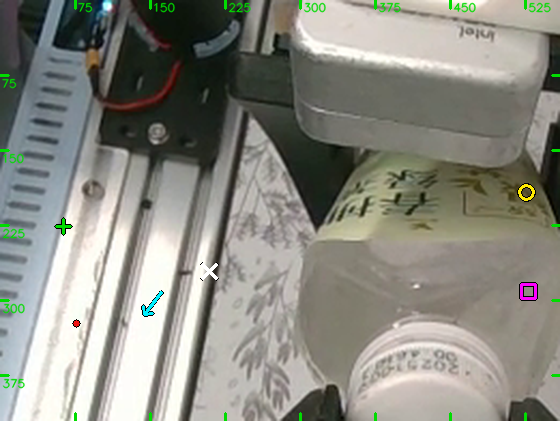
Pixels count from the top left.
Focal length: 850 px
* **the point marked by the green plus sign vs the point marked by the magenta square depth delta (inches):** 13.8
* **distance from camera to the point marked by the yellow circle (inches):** 8.0
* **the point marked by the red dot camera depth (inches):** 19.8
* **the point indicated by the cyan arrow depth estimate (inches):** 19.9
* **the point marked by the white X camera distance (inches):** 20.4
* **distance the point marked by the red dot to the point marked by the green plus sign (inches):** 2.3
